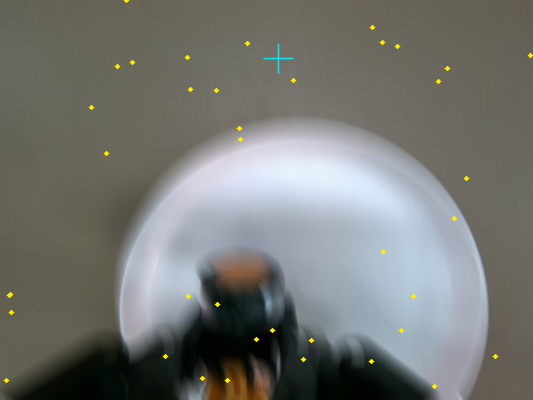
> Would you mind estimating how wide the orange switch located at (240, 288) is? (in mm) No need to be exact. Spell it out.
thirty-three millimetres
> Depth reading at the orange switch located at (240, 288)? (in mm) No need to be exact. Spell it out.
one hundred twenty-six millimetres
